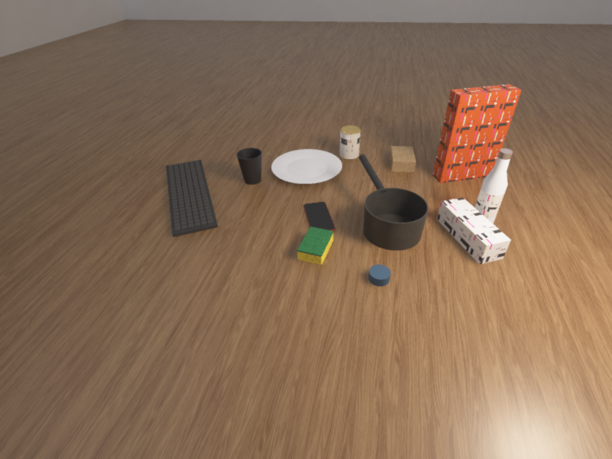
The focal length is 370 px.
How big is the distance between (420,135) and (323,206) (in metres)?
0.682

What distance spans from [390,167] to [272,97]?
92.8cm

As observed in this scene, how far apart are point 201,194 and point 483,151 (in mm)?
942

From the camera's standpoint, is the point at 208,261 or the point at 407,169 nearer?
the point at 208,261

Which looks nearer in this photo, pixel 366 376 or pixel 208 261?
pixel 366 376

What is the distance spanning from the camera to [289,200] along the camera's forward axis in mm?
1191

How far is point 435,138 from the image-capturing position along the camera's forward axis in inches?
59.94

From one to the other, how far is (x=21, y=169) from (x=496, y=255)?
5.506 ft

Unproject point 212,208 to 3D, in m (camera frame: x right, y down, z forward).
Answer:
(-0.294, -0.066, 1.144)

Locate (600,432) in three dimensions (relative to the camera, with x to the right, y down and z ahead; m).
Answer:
(0.499, 0.345, 0.620)

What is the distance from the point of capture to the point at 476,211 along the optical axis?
3.315 feet

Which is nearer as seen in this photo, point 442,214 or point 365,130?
point 442,214

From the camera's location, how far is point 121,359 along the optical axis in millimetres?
752

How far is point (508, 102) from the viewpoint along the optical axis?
110.8 centimetres

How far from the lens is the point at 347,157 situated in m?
1.388

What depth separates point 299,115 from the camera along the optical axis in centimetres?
176.5

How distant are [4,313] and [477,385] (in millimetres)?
1048

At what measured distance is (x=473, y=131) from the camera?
1148 millimetres

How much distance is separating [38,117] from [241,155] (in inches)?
50.79

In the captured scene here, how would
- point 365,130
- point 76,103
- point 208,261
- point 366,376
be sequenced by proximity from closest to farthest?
1. point 366,376
2. point 208,261
3. point 365,130
4. point 76,103

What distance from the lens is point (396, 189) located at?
1.059 m

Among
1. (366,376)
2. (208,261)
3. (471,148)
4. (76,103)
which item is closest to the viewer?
(366,376)

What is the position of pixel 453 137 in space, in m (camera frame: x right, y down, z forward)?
(0.462, -0.289, 1.147)
